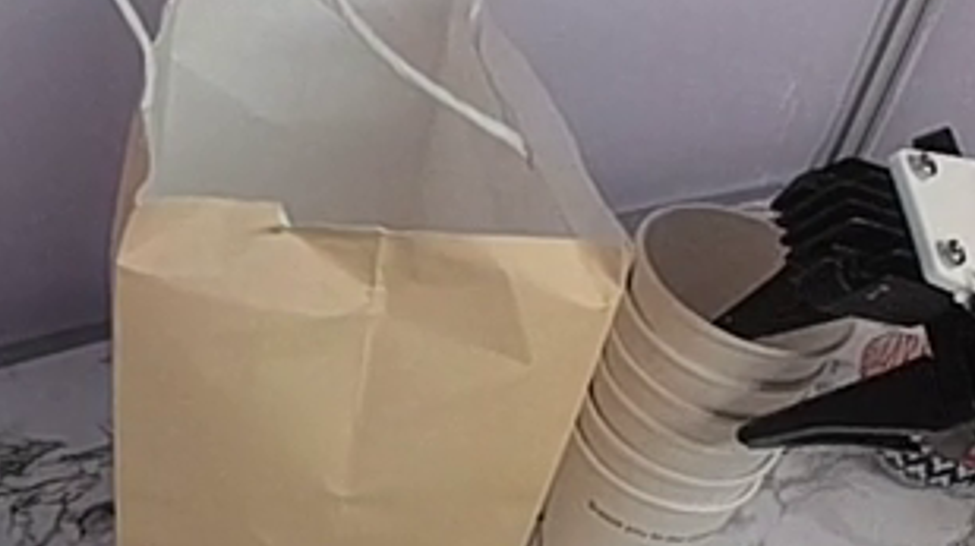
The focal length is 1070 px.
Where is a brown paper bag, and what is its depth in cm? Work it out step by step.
Position in the image: (370, 254)
Edge pixels: (115, 307), (613, 307)
Apparent span = 613 - 115 = 498 px
Real span: about 11.0 cm
Distance from the camera = focal length * real span / apparent span = 1070 * 11.0 / 498 = 23.6 cm
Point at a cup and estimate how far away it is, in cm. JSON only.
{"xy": [616, 541], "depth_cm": 43.5}
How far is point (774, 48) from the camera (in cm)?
79.0
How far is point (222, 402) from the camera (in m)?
0.238
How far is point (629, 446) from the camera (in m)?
0.403
